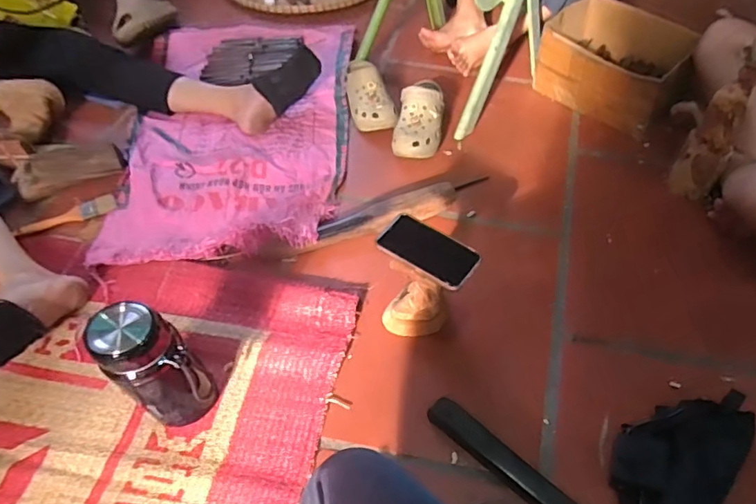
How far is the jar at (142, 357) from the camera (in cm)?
69.0
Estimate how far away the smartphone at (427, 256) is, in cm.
73.2
